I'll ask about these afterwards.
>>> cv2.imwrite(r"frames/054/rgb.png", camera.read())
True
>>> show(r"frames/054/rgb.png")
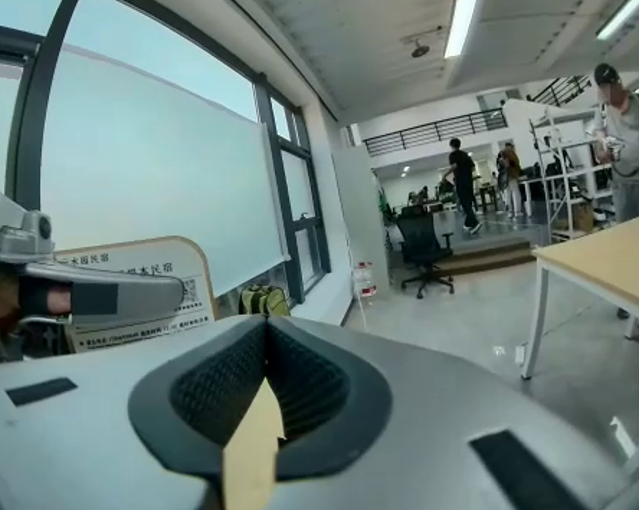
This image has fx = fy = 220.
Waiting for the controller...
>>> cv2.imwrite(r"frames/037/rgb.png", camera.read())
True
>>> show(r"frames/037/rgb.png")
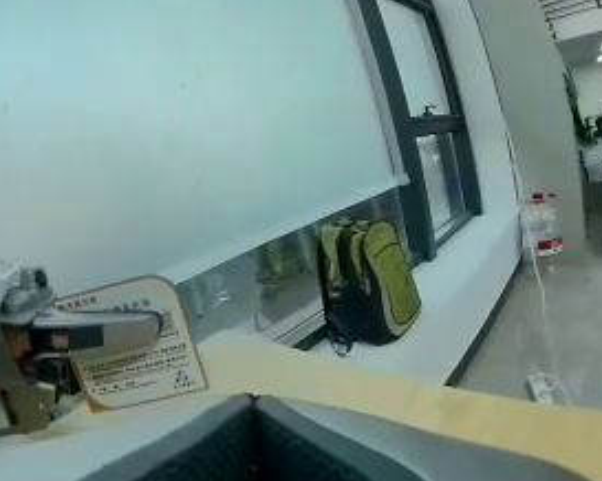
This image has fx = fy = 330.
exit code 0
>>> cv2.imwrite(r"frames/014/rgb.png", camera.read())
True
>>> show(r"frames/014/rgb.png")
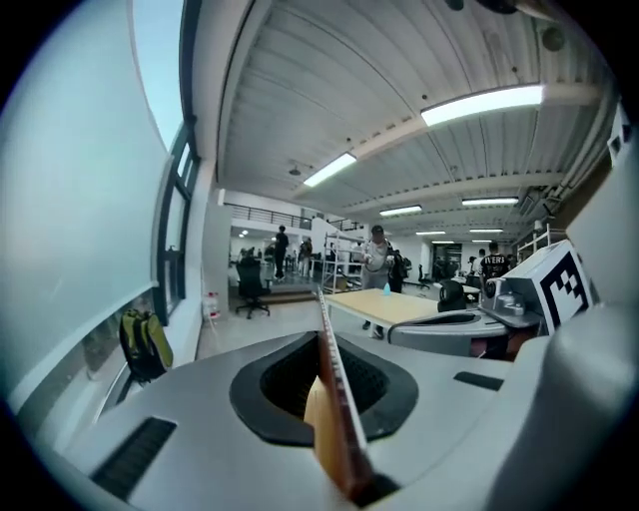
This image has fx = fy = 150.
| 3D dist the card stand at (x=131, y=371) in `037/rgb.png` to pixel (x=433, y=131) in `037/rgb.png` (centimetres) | 204.8 |
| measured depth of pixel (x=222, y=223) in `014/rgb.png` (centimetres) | 208.5 |
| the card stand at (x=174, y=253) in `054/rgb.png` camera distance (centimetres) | 13.6 |
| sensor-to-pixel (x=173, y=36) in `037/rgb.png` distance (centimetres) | 84.1 |
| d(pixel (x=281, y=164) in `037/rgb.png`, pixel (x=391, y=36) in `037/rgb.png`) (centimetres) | 120.3 |
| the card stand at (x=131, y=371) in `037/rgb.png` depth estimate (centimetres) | 25.3 |
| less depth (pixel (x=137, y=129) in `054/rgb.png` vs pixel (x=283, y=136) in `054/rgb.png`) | pixel (x=137, y=129) in `054/rgb.png` |
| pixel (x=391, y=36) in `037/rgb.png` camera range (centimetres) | 168.8 |
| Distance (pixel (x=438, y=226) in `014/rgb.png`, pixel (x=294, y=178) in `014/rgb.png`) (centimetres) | 508.1 |
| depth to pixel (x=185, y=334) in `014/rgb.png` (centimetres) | 100.4 |
